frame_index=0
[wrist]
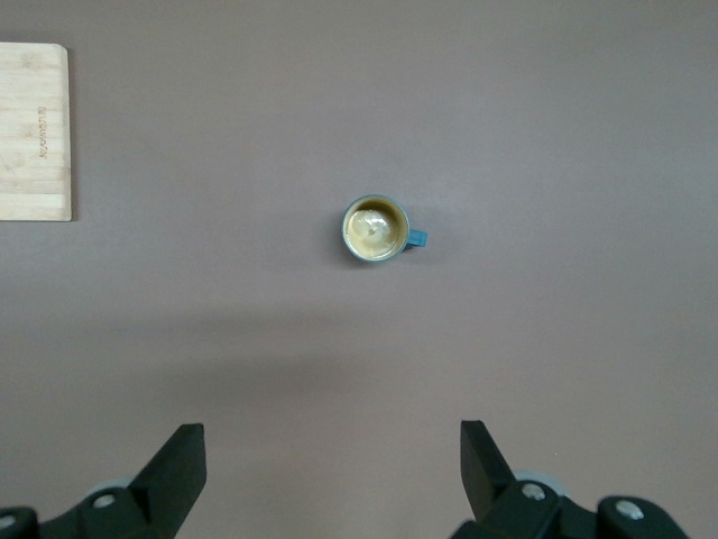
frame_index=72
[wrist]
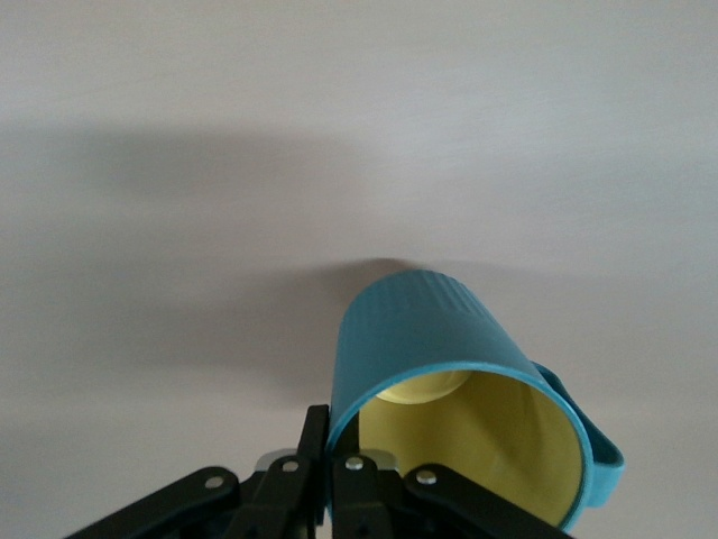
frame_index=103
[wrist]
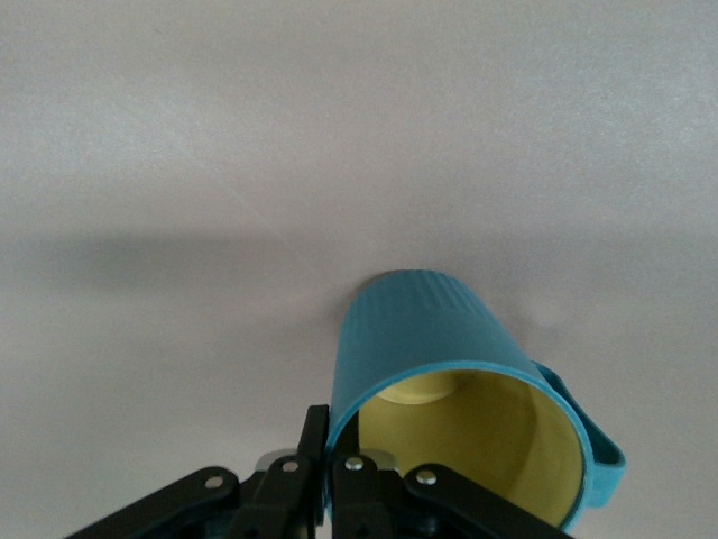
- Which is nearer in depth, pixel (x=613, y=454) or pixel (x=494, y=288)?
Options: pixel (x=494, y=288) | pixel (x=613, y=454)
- pixel (x=613, y=454)
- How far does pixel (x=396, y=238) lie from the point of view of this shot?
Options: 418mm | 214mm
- 214mm
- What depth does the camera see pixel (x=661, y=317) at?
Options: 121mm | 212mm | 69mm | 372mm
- 212mm
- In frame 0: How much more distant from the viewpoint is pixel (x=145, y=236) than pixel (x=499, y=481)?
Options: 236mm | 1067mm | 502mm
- 502mm
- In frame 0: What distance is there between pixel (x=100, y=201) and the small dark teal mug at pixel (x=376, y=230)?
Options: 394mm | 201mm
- 394mm
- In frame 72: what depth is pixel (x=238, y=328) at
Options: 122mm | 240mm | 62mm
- 240mm
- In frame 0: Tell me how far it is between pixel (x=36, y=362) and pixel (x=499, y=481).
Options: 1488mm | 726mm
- 726mm
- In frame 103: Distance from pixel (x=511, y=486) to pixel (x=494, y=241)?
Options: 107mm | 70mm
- 107mm
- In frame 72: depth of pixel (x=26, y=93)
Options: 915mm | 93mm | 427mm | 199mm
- 199mm
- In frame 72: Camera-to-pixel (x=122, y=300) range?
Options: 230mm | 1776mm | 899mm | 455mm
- 230mm
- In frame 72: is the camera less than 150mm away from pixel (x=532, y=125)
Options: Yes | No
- No
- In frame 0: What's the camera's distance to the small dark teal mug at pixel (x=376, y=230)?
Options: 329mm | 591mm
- 591mm
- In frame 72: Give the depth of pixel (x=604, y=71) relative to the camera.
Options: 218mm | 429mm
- 218mm
